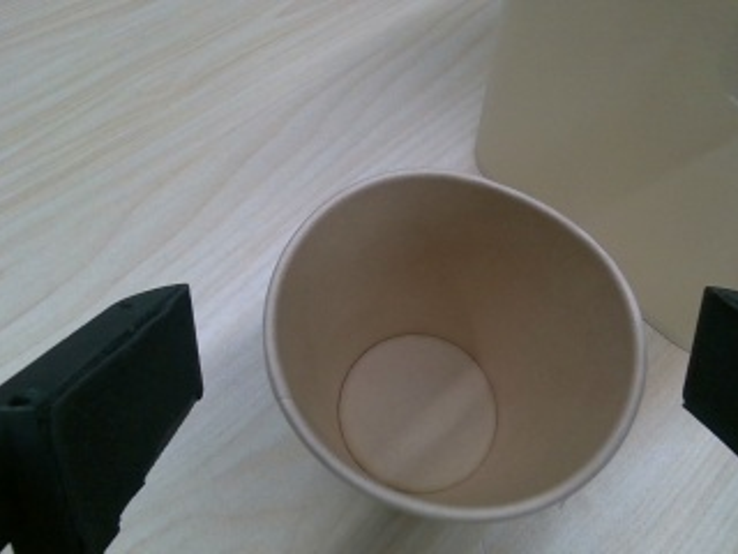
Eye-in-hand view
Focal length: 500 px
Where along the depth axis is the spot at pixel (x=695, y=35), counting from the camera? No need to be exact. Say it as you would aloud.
One hundred fourteen millimetres.
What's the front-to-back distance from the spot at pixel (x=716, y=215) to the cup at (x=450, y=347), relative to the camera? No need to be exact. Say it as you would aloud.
Forty-four millimetres.
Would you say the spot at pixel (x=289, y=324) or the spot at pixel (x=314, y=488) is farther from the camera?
The spot at pixel (x=314, y=488).
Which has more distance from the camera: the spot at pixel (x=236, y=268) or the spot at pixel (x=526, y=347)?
The spot at pixel (x=236, y=268).
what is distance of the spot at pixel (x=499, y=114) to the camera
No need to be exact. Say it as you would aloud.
One hundred ninety millimetres.
